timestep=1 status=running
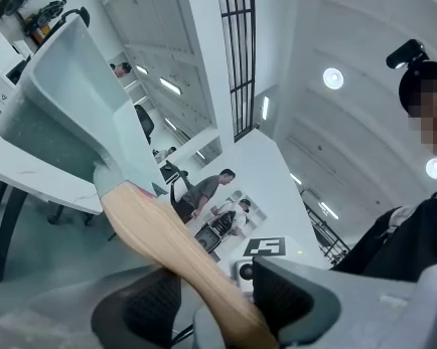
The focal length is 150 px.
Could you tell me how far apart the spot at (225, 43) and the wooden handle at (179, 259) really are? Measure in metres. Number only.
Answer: 2.81
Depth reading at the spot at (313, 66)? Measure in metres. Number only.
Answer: 2.90
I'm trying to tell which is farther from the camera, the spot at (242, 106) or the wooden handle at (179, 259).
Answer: spot at (242, 106)
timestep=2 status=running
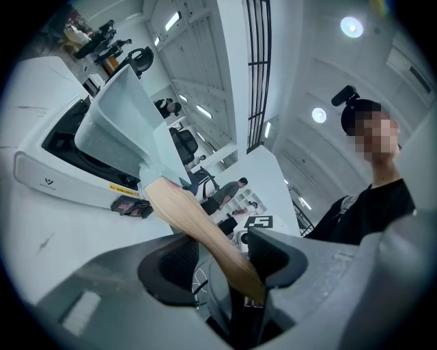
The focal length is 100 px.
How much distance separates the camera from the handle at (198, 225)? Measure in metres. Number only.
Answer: 0.09
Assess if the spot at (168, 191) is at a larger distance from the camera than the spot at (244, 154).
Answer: no
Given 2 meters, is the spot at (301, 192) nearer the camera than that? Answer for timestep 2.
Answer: no
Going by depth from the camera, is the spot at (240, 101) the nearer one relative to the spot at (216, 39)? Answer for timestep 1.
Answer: no
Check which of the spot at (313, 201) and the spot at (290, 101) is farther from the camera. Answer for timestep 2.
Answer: spot at (313, 201)
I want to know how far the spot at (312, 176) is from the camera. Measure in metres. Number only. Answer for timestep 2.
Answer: 3.77
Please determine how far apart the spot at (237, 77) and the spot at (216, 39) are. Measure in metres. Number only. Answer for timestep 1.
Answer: 1.03
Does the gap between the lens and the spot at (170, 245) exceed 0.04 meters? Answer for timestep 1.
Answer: yes
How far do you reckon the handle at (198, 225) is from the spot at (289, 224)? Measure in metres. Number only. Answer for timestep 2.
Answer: 3.55
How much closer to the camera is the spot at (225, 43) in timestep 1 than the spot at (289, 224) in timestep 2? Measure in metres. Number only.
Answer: 0.62
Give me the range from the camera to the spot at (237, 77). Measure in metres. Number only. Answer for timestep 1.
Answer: 2.80
